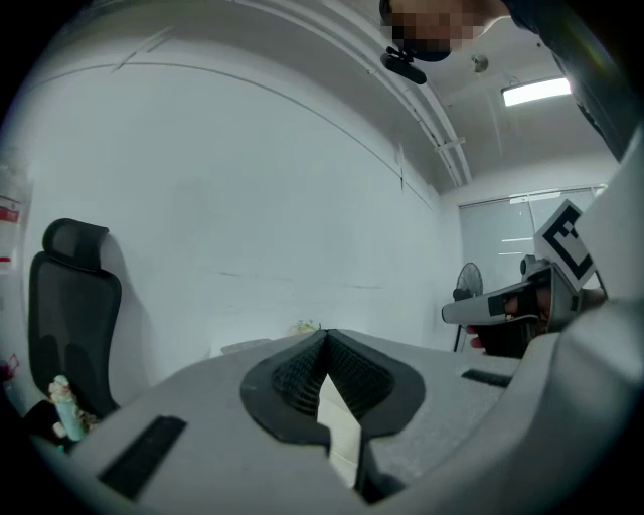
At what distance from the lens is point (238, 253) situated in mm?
579

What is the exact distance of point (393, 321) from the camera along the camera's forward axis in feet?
3.850

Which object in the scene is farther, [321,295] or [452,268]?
[452,268]

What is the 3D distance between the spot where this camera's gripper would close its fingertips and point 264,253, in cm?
59.6

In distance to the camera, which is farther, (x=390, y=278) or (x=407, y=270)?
(x=407, y=270)

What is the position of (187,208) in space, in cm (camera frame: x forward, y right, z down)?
(46.5, -53.6, -18.5)

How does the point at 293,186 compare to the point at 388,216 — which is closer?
the point at 293,186

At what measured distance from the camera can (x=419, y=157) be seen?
1836 millimetres

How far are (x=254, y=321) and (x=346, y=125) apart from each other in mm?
1459

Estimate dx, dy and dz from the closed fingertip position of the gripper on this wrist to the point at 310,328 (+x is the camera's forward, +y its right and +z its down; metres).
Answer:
(0.547, -0.070, 0.281)

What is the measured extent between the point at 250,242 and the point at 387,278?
0.993 metres

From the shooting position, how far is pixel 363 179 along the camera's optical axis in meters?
1.035

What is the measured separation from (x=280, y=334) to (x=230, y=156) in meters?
0.857

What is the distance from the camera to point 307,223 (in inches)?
30.03

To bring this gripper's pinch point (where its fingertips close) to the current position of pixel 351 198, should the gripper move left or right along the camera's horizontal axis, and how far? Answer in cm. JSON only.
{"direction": "right", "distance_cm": 17.2}

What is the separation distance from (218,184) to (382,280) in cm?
115.6

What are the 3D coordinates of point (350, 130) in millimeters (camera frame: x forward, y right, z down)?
(1002, 212, -1004)

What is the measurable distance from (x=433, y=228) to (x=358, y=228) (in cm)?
155.9

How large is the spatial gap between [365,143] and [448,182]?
2137 millimetres

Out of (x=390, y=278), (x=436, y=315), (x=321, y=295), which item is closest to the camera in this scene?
(x=321, y=295)

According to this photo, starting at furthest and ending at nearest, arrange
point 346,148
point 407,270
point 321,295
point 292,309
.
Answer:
point 407,270
point 346,148
point 321,295
point 292,309

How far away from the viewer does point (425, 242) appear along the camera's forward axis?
161.4 centimetres

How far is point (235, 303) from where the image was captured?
56.1 centimetres

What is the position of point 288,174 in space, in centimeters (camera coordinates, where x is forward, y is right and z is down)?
(71.1, -18.2, -41.5)

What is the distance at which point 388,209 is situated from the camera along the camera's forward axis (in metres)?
1.192

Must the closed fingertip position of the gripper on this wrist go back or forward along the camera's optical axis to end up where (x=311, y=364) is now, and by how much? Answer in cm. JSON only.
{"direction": "back", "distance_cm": 2.8}

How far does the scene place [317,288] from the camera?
779mm
